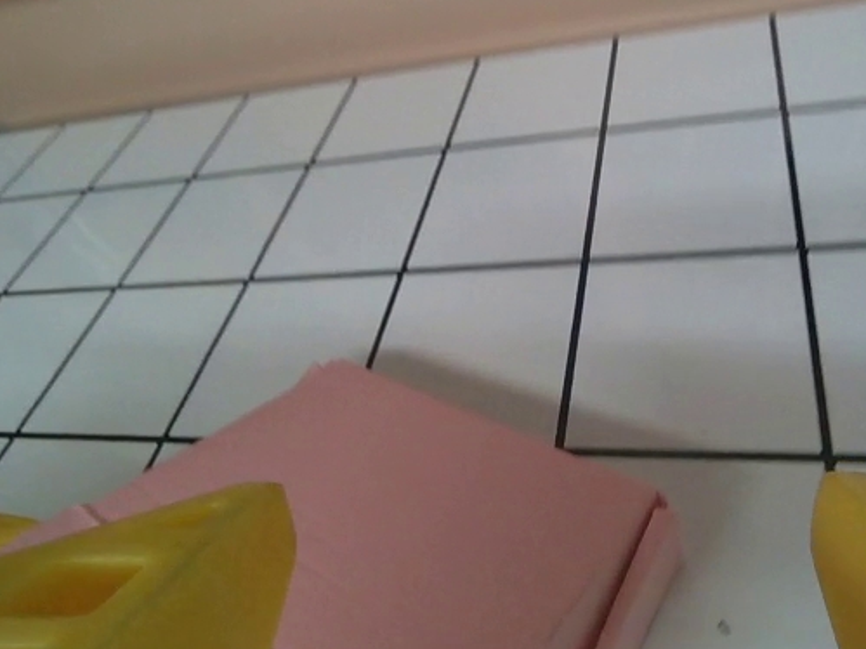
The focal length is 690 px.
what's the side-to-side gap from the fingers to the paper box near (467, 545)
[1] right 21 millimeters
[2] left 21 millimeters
2
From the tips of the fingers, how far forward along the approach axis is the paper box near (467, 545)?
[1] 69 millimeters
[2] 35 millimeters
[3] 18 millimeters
1
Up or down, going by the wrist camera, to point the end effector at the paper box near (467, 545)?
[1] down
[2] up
1
